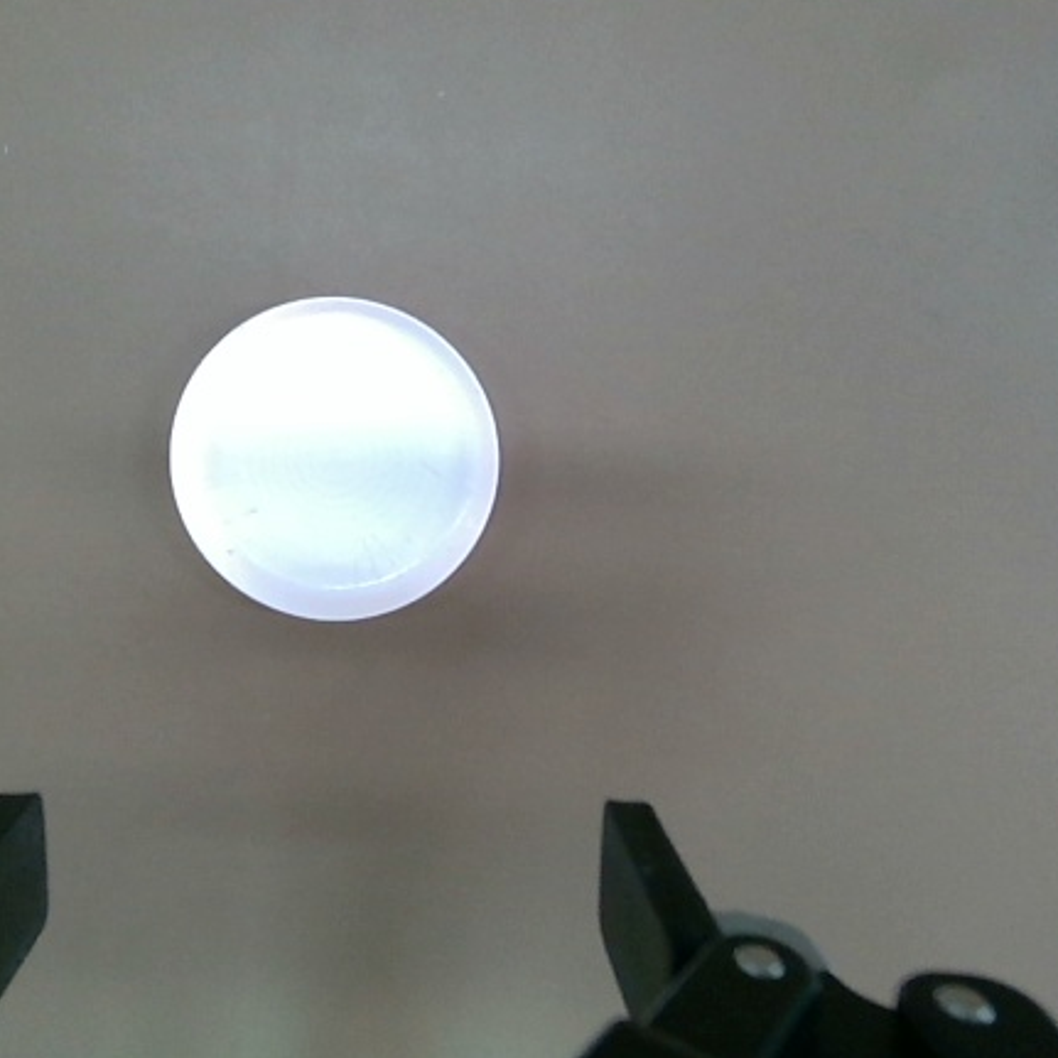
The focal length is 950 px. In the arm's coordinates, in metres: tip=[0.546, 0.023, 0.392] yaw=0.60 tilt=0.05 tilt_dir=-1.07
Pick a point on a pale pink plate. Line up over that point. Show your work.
Pale pink plate: pixel (337, 457)
Where the gripper would land: (371, 467)
Error right in the picture ≈ -0.020 m
Error up in the picture ≈ 0.006 m
Picture right, in the arm's axes = (cos(yaw), sin(yaw)) = (cos(0.60), sin(0.60)) = (0.825, 0.565)
Picture up, in the arm's axes = (-sin(yaw), cos(yaw)) = (-0.565, 0.825)
Move = error right * picture right + error up * picture up = -0.020 * (0.825, 0.565) + 0.006 * (-0.565, 0.825) = (-0.020, -0.006) m
New position = tip + move = (0.546, 0.023) + (-0.020, -0.006) = (0.526, 0.017) m
Length of the move = sqrt((-0.020)^2 + (-0.006)^2) = 0.021 m
Lined up before the move (within 0.02 m)? 0.021 >= 0.02, so no
